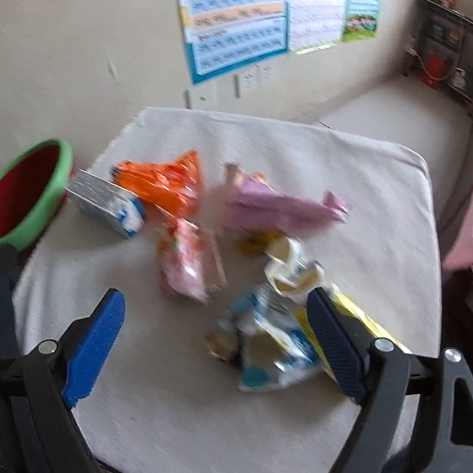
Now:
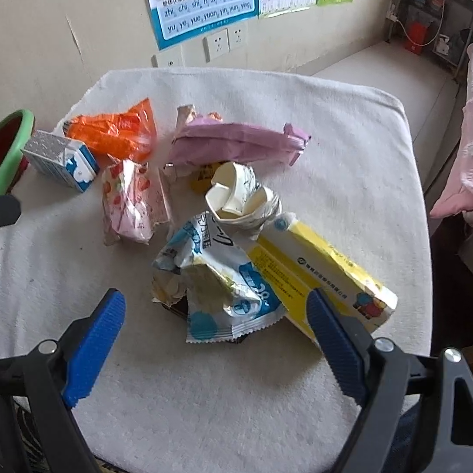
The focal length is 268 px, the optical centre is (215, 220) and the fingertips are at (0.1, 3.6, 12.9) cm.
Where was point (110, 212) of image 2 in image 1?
[166, 269]
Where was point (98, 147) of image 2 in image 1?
[147, 198]
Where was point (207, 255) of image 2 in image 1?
[266, 322]
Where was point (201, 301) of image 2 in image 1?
[256, 357]
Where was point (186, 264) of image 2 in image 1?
[248, 329]
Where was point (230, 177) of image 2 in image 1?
[286, 253]
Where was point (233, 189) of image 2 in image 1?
[288, 264]
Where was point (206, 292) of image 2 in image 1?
[261, 350]
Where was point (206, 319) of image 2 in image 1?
[259, 373]
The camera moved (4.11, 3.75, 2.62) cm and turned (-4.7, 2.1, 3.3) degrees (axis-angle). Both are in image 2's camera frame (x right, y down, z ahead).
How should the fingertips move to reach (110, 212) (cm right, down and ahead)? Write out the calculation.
Match in image 1: (166, 269)
Lens distortion: too large to triangulate
Estimated depth ≈ 23.0 cm
Right of the camera ≈ -9.6 cm
Down from the camera ≈ -0.7 cm
Offset = (right, down, depth) − fingertips = (-9.6, -0.7, 23.0) − (0.1, 3.6, 12.9) = (-9.7, -4.3, 10.1) cm
Between the fingers? no
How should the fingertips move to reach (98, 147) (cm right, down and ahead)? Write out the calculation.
Match in image 1: (147, 198)
Lens distortion: too large to triangulate
Estimated depth ≈ 28.0 cm
Right of the camera ≈ -13.6 cm
Down from the camera ≈ -8.4 cm
Offset = (right, down, depth) − fingertips = (-13.6, -8.4, 28.0) − (0.1, 3.6, 12.9) = (-13.7, -12.0, 15.1) cm
Between the fingers? no
